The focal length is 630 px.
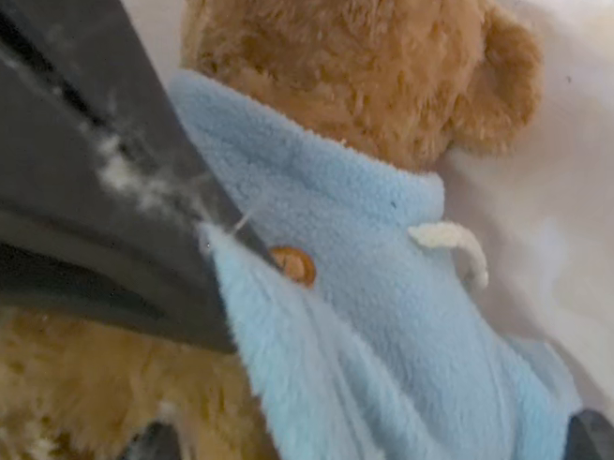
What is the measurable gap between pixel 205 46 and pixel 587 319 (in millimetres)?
145

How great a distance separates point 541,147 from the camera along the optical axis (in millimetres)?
243

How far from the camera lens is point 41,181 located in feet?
0.260

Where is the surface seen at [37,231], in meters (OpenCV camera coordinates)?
(-0.032, -0.001, 0.081)

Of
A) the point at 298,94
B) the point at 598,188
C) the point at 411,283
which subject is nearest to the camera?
the point at 411,283

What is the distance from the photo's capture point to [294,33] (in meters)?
0.175

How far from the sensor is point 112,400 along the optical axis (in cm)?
11.5

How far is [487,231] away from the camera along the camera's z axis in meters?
0.230

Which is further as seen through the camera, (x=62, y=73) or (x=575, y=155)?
(x=575, y=155)

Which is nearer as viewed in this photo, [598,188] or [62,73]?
[62,73]

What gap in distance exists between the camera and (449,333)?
147 mm

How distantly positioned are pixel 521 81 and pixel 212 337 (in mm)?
167

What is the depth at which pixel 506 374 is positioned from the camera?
0.154 m

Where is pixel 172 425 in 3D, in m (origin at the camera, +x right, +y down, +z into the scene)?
(-0.021, 0.028, 0.114)

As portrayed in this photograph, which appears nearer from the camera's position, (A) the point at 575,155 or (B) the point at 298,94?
(B) the point at 298,94

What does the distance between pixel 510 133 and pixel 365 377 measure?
0.142 m

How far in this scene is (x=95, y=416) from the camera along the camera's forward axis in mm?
114

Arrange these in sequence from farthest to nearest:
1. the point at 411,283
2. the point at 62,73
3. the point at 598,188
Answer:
the point at 598,188 → the point at 411,283 → the point at 62,73

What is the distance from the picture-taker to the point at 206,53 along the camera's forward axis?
0.178 m

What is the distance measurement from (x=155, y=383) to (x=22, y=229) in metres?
0.044

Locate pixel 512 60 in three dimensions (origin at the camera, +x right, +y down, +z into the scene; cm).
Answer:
(7.9, -6.1, 22.9)

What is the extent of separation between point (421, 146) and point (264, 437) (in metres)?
0.118

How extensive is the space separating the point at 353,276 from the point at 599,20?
0.202 meters
